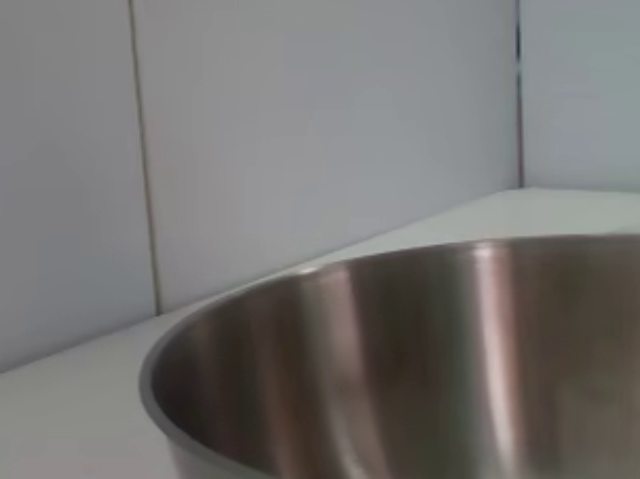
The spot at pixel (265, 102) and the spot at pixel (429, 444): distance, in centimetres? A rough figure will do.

38 centimetres

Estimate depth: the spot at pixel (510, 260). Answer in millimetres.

434 millimetres

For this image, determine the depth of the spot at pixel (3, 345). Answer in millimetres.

619 millimetres

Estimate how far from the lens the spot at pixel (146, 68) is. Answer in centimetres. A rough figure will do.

68 centimetres

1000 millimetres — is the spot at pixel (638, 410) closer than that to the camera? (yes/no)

yes

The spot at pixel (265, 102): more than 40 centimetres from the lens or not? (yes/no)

yes

